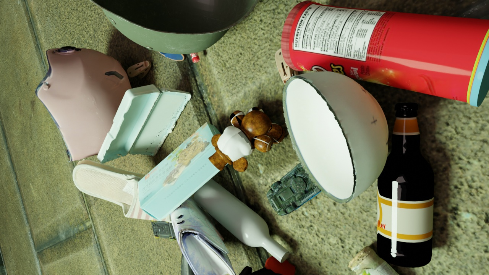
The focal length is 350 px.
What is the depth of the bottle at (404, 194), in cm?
40.2
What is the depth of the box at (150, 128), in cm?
68.9
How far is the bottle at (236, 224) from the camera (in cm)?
59.7
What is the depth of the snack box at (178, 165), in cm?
60.2
